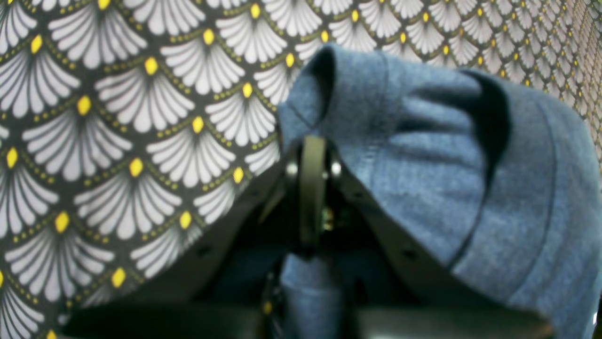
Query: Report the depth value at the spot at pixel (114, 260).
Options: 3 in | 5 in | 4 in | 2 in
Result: 4 in
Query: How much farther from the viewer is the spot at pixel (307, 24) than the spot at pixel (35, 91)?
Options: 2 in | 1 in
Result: 2 in
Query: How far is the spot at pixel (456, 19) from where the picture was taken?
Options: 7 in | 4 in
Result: 7 in
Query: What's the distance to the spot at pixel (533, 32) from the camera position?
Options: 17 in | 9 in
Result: 9 in
